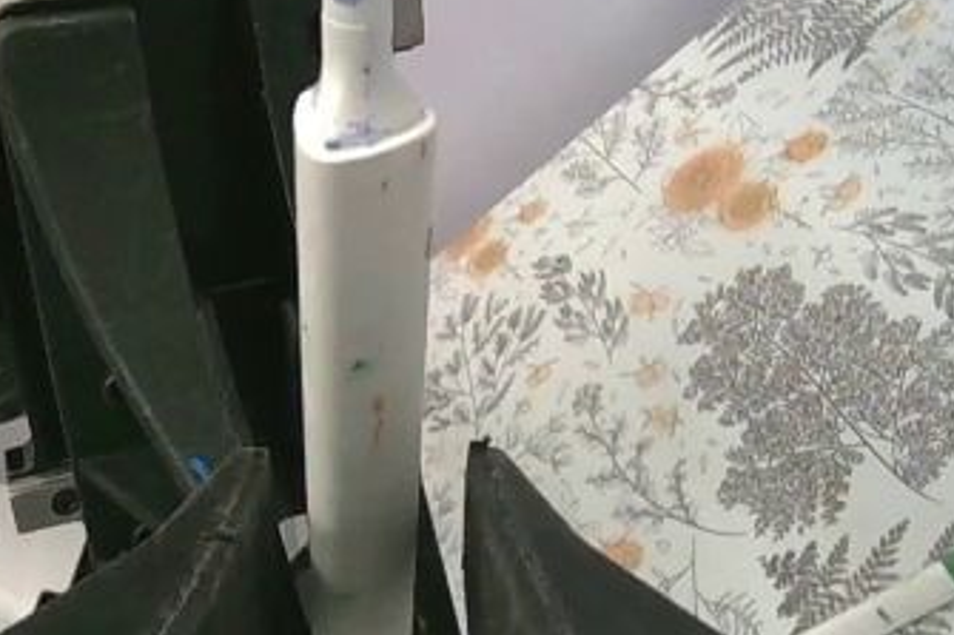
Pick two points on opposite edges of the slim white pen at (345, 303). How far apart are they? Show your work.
Real size ≈ 1.4 cm
Edges: (300, 303), (425, 303)
Apparent size = 425 − 300 = 125 px
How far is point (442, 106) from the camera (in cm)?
69.0
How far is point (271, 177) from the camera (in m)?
0.18
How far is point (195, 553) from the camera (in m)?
0.10
